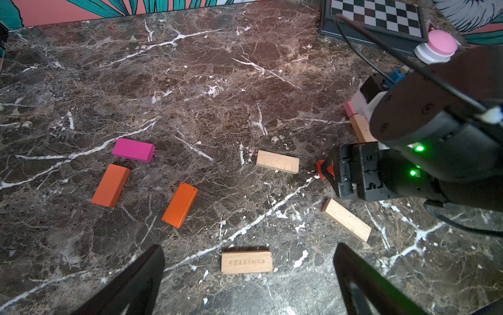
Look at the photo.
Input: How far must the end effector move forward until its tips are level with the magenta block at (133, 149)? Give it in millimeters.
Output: 208 mm
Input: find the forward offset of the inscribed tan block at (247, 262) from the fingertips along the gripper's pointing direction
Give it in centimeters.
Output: 9.9 cm
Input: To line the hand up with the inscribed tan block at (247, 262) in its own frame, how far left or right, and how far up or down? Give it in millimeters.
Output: right 1 mm; down 160 mm
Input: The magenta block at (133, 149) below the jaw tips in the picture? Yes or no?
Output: no
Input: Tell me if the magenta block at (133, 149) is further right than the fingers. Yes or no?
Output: no
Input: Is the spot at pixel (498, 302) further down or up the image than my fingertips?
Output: down
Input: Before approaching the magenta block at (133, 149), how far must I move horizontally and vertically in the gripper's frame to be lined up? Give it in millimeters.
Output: left 192 mm; down 43 mm
